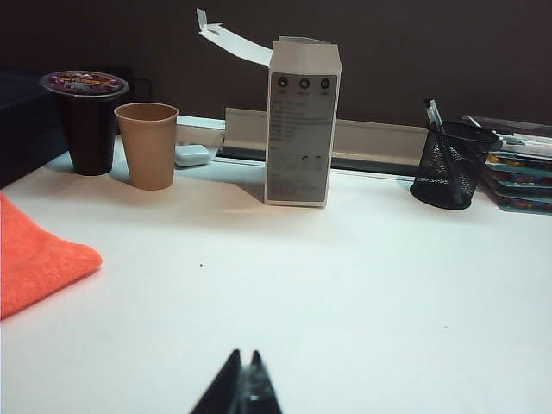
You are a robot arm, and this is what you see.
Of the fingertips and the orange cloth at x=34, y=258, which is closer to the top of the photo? The orange cloth at x=34, y=258.
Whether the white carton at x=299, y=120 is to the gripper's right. Yes.
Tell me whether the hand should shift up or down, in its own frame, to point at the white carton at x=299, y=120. Down.
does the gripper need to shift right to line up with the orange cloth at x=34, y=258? No.
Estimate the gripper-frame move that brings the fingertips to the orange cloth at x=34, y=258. 20.7 cm left / 12.4 cm down / 21.0 cm forward.
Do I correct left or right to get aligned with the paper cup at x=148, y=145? Left.
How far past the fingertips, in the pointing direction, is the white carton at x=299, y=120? About 37.0 cm.
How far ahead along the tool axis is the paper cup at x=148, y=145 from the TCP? About 37.8 cm.
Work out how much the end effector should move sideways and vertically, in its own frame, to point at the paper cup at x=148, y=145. 15.4 cm left / 8.1 cm down.
